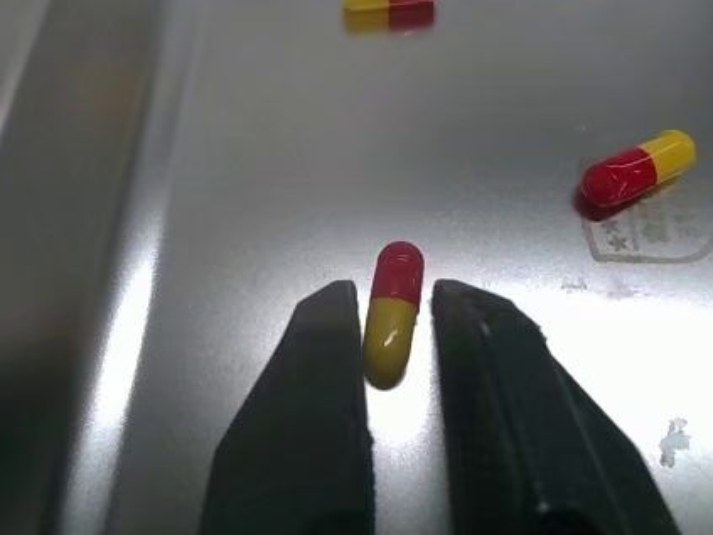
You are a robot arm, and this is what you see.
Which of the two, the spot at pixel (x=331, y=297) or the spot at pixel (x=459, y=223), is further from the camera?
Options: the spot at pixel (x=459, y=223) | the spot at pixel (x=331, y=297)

the spot at pixel (x=459, y=223)

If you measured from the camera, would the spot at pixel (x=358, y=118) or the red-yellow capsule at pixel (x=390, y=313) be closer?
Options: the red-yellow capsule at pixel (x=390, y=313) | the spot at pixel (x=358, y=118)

the red-yellow capsule at pixel (x=390, y=313)

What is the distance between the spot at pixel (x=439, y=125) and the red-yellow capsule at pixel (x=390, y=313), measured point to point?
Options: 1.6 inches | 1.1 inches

1.6 inches

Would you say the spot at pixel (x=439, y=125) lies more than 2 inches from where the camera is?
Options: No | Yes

Yes

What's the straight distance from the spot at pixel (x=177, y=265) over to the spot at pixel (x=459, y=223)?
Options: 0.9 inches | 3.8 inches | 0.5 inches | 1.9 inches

1.9 inches

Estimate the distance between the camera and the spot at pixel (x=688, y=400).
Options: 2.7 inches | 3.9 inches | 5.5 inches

3.9 inches

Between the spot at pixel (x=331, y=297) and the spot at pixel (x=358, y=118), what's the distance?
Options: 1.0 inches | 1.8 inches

1.8 inches

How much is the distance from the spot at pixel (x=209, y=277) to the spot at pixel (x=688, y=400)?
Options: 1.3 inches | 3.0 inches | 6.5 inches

3.0 inches

